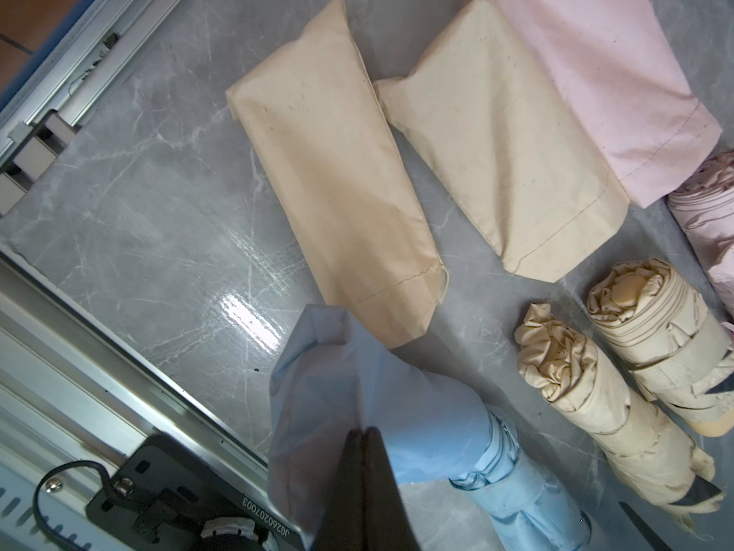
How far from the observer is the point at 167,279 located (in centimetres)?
19.8

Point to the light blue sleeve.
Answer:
(316, 381)

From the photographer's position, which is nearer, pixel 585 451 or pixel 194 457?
pixel 194 457

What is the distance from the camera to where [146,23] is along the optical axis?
0.178 m

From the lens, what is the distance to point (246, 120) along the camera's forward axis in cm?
16.0

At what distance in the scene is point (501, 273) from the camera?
8.85 inches

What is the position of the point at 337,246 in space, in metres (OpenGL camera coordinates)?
(-0.018, 0.016, -0.182)

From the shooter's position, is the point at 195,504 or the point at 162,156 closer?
the point at 162,156

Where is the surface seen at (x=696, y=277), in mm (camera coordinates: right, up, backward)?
(261, -1, -245)

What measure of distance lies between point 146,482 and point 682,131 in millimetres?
411

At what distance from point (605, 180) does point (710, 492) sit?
0.214 meters

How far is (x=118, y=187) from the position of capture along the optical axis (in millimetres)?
186

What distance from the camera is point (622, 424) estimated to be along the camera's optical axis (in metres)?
0.201

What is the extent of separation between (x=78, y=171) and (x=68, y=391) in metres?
0.132

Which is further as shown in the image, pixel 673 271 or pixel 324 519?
pixel 673 271

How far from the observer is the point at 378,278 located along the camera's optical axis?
0.189 metres

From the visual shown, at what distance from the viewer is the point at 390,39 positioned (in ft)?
0.622

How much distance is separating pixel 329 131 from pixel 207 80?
8.6 centimetres
